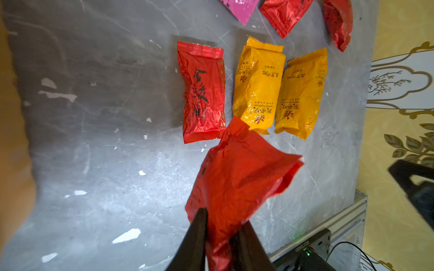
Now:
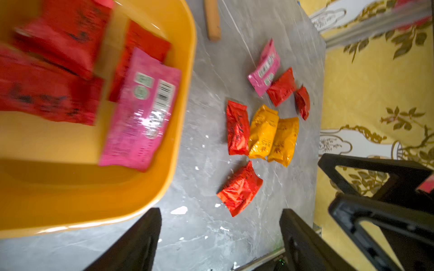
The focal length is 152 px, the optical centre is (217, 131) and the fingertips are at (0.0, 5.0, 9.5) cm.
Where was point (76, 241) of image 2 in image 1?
out of view
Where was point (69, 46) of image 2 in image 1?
out of view
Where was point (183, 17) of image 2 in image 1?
out of view
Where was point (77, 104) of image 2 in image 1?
out of view
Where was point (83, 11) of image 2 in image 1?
out of view
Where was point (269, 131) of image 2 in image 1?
[265, 87]
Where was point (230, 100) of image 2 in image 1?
[183, 41]
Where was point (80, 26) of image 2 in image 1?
out of view
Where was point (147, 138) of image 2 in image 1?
out of view
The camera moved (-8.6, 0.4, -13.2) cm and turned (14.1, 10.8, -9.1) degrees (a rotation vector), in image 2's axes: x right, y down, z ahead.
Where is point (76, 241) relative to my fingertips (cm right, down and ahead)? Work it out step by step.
Same point in image 1: out of view, so can't triangulate
Depth by eye ≈ 17.4 cm
Right of the camera ≈ -16.3 cm
Down from the camera ≈ 11.8 cm
From the fingertips = (right, down, depth) - fingertips = (-16.3, 11.8, 17.4) - (0.0, 5.0, 9.5) = (-16.3, 6.8, 7.9) cm
Would the fingertips close on that exact spot? no
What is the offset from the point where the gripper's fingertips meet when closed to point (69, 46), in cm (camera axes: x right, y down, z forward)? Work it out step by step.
Same point in image 1: out of view, so can't triangulate
Depth by eye ≈ 14.4 cm
Right of the camera ≈ -14.2 cm
Down from the camera ≈ -7.6 cm
From the fingertips = (right, down, depth) - fingertips = (-14.2, -7.6, 14.4) - (0.0, 5.0, 9.5) = (-14.2, -12.6, 4.9) cm
Would the fingertips close on that exact spot? no
